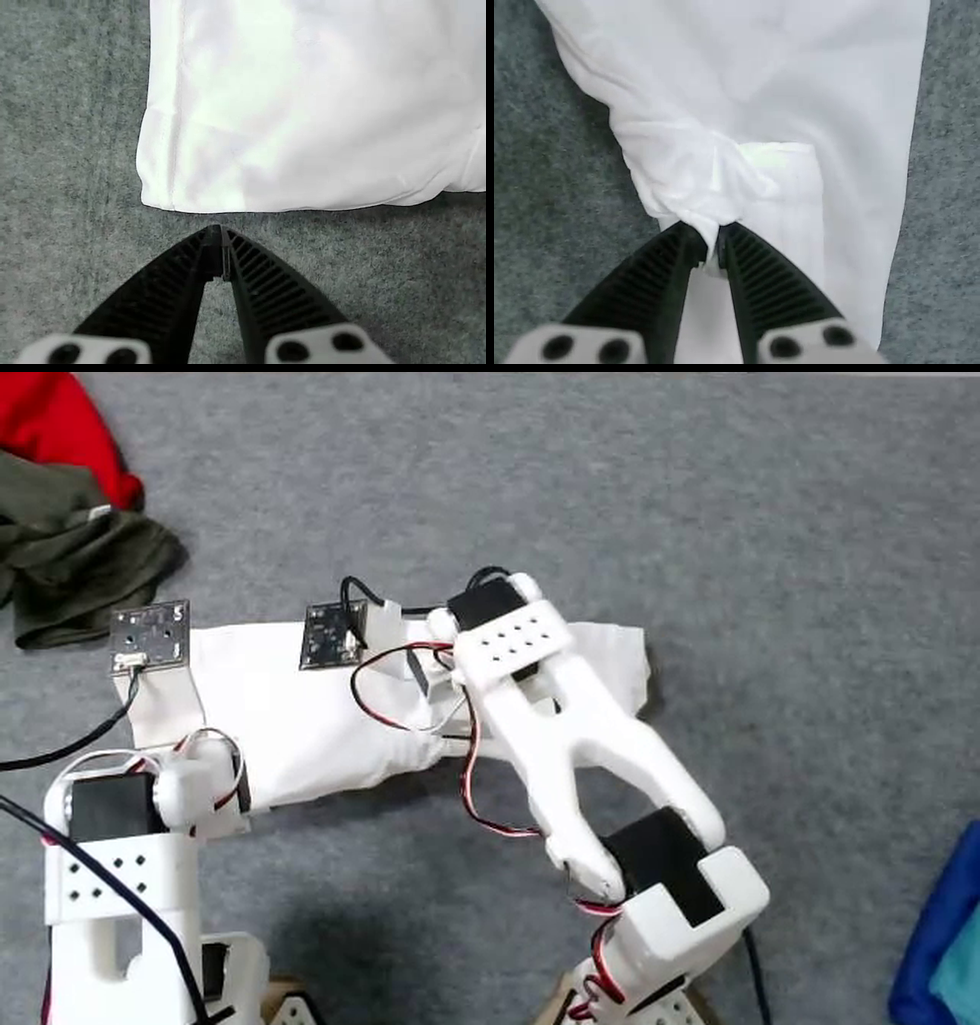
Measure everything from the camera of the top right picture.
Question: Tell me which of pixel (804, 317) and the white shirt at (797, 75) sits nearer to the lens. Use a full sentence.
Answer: Comparing pixel (804, 317) and the white shirt at (797, 75), the smaller distance from the camera belongs to pixel (804, 317).

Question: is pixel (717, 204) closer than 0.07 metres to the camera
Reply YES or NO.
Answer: NO

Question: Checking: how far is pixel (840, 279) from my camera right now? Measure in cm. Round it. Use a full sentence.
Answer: The camera sees pixel (840, 279) at a depth of 18 centimetres.

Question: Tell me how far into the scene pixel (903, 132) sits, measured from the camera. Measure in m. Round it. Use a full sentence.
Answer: Pixel (903, 132) sits 0.15 metres from the camera.

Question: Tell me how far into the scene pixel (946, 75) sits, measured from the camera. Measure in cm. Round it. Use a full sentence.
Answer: The range from the camera to pixel (946, 75) is 15 centimetres.

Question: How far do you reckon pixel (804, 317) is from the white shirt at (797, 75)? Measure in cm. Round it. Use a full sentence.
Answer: Between pixel (804, 317) and the white shirt at (797, 75), the distance is 9 centimetres.

